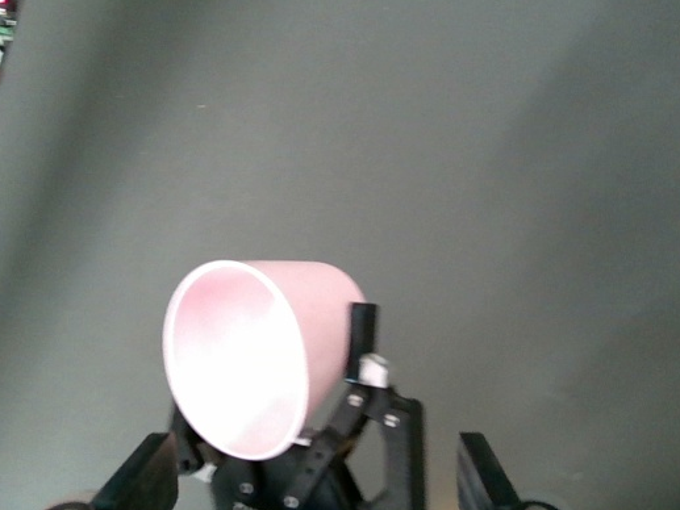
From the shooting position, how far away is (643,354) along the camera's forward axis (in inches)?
25.83

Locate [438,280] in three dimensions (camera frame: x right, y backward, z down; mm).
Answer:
(129, -665, 34)

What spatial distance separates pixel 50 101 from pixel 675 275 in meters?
0.814

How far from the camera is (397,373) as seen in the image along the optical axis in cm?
72.4

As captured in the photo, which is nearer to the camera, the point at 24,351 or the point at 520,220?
the point at 520,220

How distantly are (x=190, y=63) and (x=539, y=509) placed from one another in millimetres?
625

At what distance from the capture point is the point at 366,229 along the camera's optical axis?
2.150 feet

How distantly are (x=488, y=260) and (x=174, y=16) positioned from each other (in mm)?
479

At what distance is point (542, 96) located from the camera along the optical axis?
570 mm

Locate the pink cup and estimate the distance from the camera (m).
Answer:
(261, 355), 0.262 m

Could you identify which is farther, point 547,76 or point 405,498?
point 547,76

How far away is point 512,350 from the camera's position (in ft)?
2.243

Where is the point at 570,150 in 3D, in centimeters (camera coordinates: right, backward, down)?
(26.3, -58.5, -11.9)

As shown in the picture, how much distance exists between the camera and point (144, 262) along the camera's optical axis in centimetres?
72.4

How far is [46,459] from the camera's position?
2.961 feet

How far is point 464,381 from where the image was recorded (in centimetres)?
71.1

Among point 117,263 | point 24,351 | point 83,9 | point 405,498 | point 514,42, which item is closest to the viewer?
point 405,498

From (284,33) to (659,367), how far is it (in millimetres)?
633
